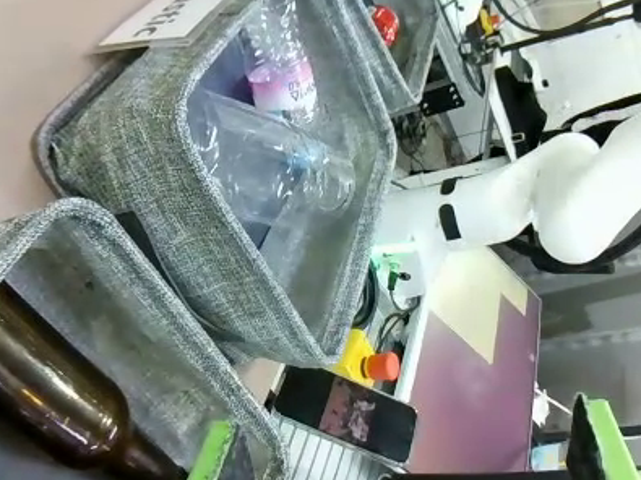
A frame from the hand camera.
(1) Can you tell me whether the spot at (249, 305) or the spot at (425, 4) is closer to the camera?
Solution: spot at (249, 305)
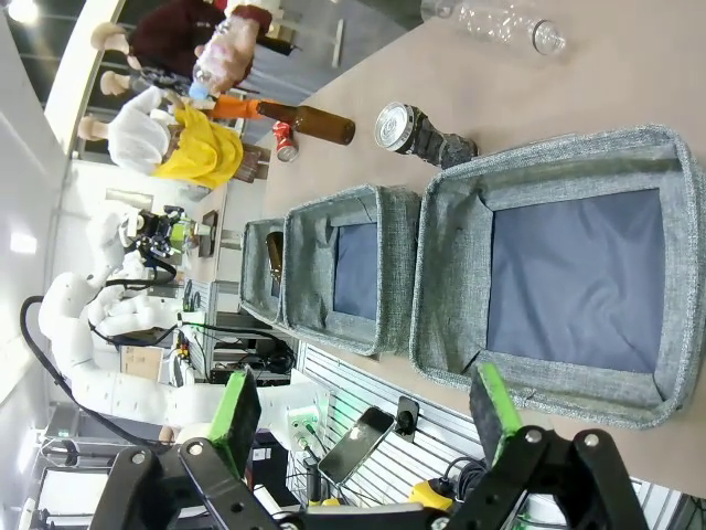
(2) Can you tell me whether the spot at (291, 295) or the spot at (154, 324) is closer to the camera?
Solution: spot at (291, 295)
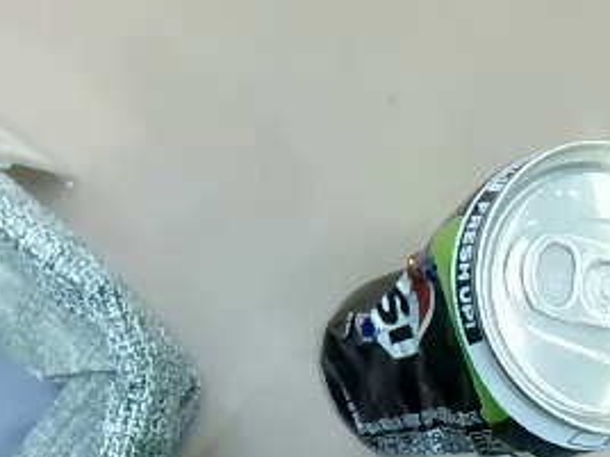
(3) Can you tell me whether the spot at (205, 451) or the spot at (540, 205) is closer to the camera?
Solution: spot at (540, 205)
